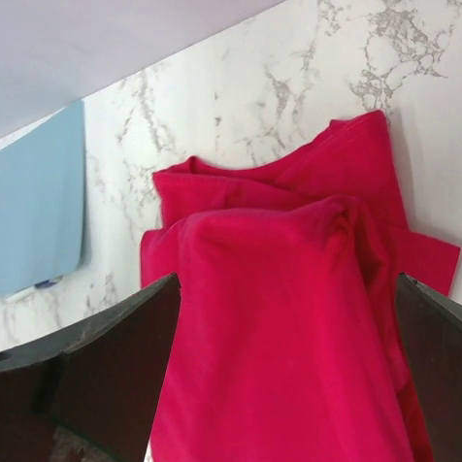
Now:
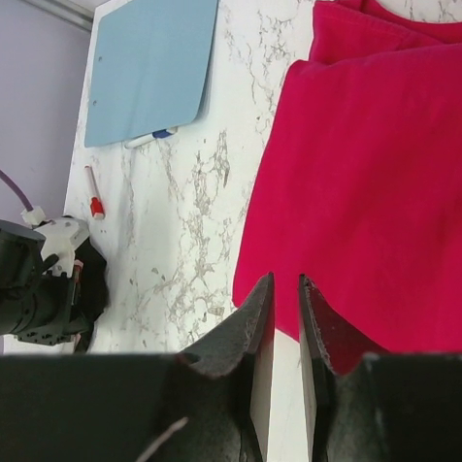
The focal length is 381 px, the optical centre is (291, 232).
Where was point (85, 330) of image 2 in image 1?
out of view
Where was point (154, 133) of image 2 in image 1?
[37, 285]
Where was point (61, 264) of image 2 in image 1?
out of view
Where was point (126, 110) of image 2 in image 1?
[2, 264]
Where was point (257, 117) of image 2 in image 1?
hidden
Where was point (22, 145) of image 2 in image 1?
out of view
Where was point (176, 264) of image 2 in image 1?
hidden
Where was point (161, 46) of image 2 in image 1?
[32, 196]
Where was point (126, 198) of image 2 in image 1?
hidden
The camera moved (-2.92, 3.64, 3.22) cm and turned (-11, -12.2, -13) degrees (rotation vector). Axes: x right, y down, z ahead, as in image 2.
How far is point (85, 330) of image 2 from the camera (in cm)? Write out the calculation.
Match in image 1: out of view, so can't triangulate
Depth ~ 53.5 cm
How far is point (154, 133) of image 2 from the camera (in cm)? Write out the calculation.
Match in image 1: (37, 285)
Lens distortion: small
With the camera's turn undone = (37, 285) rotated by (11, 12.2, 13) degrees = (143, 166)
Parallax in y = 166 - 133 = 33 px
Pixels from centre = 166 - 232 = -66 px
Depth = (focal length * move down - pixels from centre * move ahead) / parallax = (381 * 3.64 - (-66) * 3.22) / 33 = (1386.84 - (-212.52)) / 33 = 1599.36 / 33 = 48.5 cm
